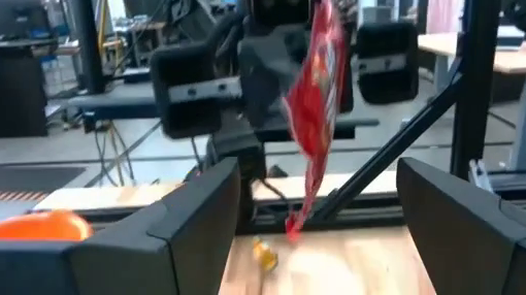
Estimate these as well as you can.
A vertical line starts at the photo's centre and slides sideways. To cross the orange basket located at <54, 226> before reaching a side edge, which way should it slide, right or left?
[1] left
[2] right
1
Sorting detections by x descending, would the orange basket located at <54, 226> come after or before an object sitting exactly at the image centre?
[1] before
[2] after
2
